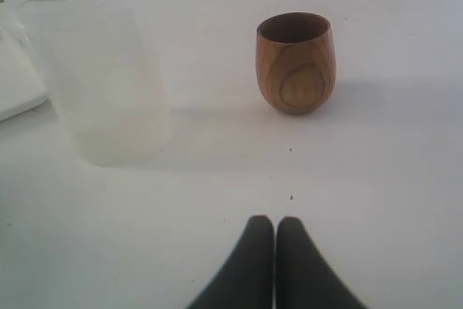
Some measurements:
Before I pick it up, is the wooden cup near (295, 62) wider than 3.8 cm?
Yes
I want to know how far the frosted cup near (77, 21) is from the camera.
32.9 cm
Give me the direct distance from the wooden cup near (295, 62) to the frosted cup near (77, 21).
18.4 cm
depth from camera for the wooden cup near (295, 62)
41.9 cm
